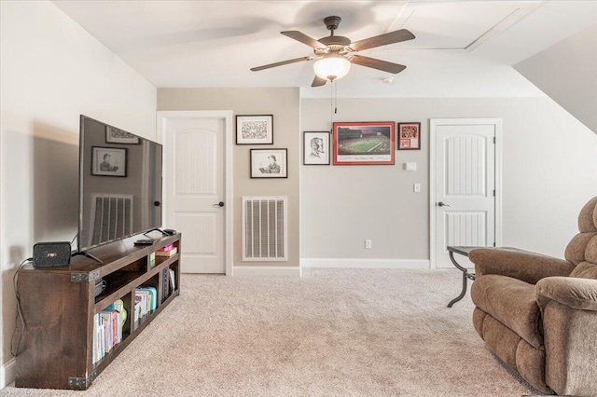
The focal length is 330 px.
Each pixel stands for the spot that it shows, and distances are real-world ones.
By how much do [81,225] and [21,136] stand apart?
604 mm

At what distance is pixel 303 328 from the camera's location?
8.21 ft

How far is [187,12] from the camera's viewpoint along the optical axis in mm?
2305

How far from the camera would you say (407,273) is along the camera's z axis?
4.18m

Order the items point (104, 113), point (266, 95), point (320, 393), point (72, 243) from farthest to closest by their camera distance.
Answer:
point (266, 95)
point (104, 113)
point (72, 243)
point (320, 393)

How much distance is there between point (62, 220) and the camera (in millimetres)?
2246

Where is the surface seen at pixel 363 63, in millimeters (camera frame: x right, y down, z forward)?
(498, -1036, 2543)

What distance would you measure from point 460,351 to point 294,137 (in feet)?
9.23

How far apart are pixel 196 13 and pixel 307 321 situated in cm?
243

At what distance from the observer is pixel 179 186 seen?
4.14 meters

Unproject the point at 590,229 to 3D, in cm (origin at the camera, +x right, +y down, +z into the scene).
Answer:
(181, 19, 205)

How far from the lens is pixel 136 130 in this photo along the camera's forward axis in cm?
352

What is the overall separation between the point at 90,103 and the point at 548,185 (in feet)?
17.4

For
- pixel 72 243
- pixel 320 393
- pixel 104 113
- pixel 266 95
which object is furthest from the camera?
pixel 266 95

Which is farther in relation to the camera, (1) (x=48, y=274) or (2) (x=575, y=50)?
(2) (x=575, y=50)

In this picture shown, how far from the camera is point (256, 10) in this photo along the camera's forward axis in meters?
2.26

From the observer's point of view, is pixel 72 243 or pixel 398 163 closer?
pixel 72 243

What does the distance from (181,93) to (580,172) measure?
527 cm

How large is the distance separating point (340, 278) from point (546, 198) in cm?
298

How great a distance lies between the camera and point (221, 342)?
2.27m

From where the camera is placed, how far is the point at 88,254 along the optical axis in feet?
6.46

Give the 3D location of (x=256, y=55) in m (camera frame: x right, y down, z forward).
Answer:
(-0.38, -1.32, 3.05)

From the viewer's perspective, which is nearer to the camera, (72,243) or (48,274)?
(48,274)
